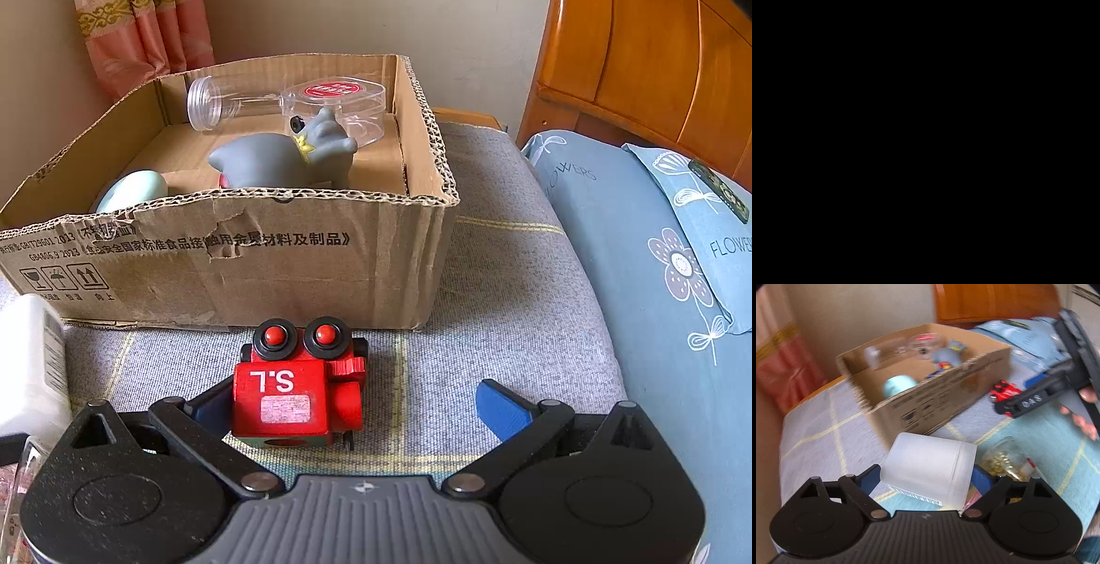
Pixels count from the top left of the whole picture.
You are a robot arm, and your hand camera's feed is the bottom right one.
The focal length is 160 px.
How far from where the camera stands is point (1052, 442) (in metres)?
0.183

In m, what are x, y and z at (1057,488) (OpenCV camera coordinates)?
(0.164, 0.075, 0.140)

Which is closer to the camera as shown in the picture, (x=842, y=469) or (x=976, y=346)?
(x=842, y=469)

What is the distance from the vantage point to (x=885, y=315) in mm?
698

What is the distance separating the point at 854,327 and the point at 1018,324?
2.896ft

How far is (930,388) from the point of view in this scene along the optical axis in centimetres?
16.5

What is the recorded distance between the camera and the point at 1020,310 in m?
0.805

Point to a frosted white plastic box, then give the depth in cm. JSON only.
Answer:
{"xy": [930, 467], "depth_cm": 13.0}

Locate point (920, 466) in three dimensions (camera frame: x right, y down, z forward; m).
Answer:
(-0.006, 0.032, 0.131)

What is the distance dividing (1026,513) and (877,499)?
155 mm

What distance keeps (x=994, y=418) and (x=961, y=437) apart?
6.3 centimetres

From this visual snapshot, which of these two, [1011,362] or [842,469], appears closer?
[842,469]

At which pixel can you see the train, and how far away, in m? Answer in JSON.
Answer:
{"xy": [1003, 391], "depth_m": 0.222}

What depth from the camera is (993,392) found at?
231 mm

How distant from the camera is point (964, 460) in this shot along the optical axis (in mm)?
129

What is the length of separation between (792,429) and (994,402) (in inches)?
15.21

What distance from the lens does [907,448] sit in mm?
143

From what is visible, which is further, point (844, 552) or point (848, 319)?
point (848, 319)

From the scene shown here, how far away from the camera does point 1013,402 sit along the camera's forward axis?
158 millimetres
